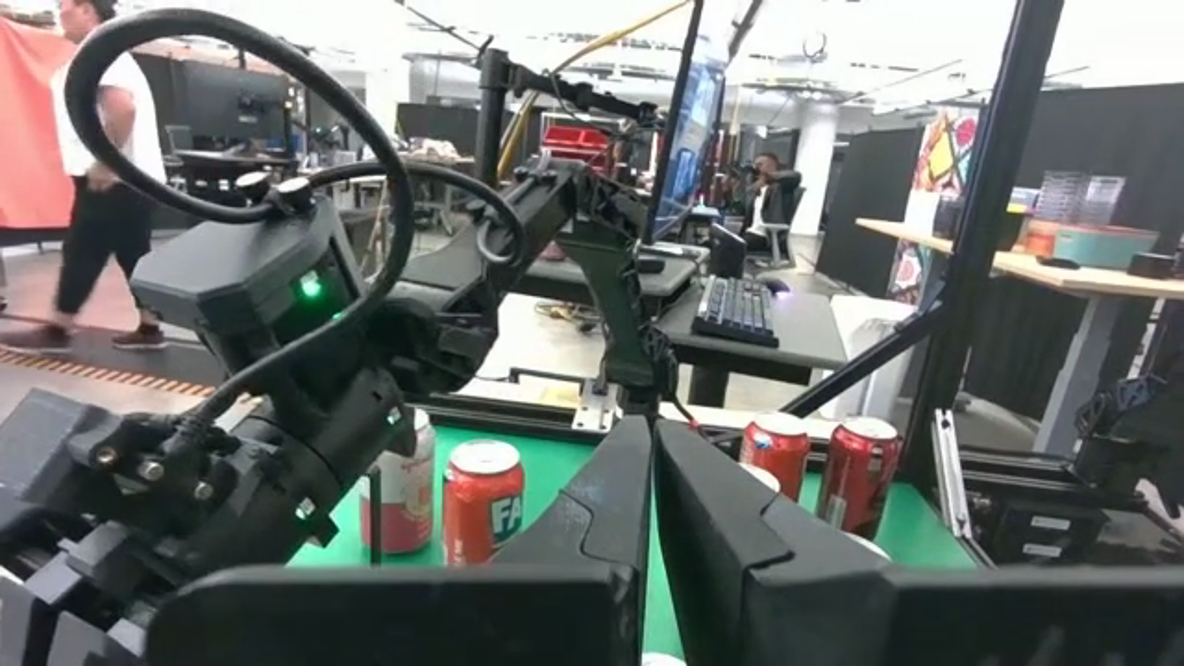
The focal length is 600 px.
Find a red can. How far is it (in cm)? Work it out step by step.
Location: (483, 474)
Opposite edges: (443, 503), (522, 503)
Span in pixels = 522 - 443 = 79 px
Real span: about 6.2 cm
Depth = focal length * real span / span in pixels = 600 * 6.2 / 79 = 47.1 cm
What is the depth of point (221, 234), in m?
0.238
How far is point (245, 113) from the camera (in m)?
3.723
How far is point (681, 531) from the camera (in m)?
0.083
